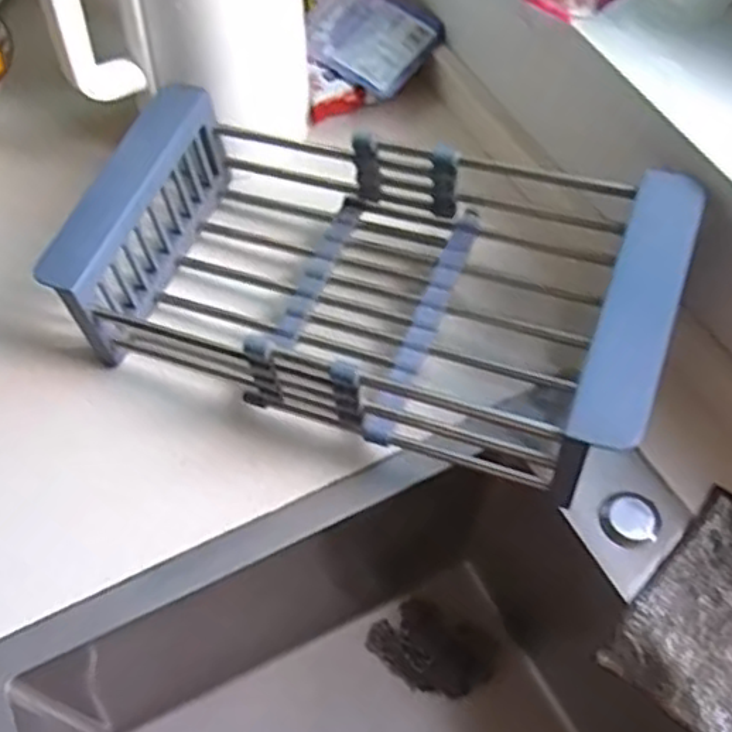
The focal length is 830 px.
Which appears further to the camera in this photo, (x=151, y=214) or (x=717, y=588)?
(x=151, y=214)

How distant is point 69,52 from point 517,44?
13.50 inches

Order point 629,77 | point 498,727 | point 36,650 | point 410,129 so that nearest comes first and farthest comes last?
point 36,650 → point 629,77 → point 498,727 → point 410,129

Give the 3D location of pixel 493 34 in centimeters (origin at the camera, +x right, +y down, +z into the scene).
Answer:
(10.2, -26.8, 69.3)

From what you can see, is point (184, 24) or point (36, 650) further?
point (184, 24)

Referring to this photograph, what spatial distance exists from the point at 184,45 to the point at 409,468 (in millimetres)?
347

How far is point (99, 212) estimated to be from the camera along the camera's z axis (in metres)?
0.544

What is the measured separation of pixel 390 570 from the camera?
0.681m

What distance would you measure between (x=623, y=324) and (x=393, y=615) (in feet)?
1.139

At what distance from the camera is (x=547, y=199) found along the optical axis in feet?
2.075

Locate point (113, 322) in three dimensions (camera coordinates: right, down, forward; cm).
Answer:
(-17.3, -2.9, 55.6)

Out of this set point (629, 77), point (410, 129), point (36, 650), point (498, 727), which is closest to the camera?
point (36, 650)

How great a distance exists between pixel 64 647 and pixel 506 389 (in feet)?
1.103

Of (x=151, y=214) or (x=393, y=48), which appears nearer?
(x=151, y=214)

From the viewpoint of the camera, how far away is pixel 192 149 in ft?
2.037

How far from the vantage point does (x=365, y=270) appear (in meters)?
0.610

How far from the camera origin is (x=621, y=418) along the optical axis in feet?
1.421

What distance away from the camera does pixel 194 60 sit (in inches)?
24.30

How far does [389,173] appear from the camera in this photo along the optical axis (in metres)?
0.595

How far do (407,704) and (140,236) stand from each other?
0.421 metres

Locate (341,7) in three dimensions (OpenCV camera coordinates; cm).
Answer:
(-2.3, -30.5, 72.1)

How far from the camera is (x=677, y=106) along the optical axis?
1.785ft

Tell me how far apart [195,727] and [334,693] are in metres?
0.115
